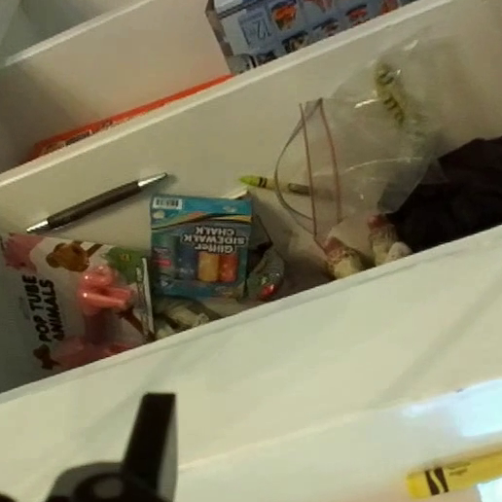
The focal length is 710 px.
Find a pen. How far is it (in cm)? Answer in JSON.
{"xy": [67, 216], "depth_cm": 62.4}
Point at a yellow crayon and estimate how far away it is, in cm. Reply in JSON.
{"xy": [456, 476], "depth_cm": 25.4}
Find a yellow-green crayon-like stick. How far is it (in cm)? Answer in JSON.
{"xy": [258, 182], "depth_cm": 61.4}
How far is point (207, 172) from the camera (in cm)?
60.9
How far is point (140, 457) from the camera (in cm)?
12.8
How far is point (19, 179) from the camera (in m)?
0.60
